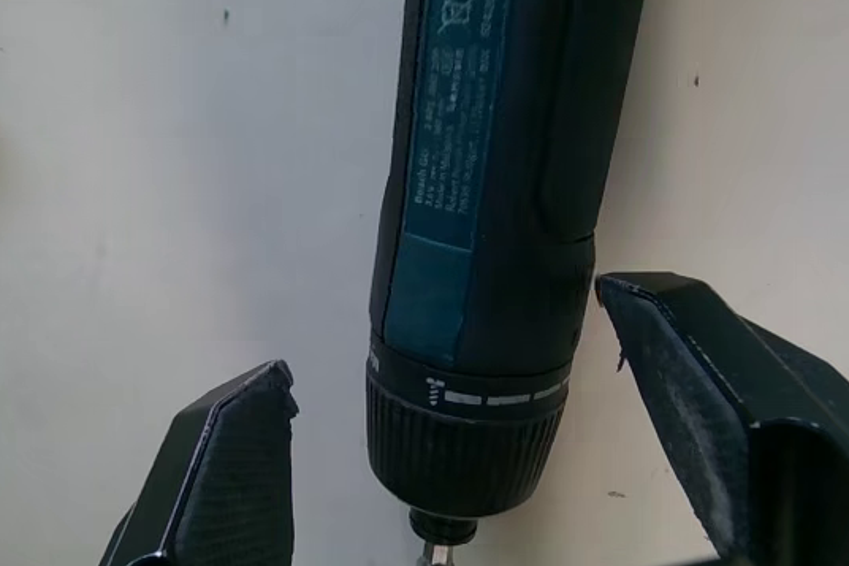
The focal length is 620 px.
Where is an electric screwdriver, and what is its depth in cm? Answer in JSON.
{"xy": [521, 22], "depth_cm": 8.8}
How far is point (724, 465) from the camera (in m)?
0.07
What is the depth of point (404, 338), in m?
0.11
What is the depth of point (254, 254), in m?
0.16
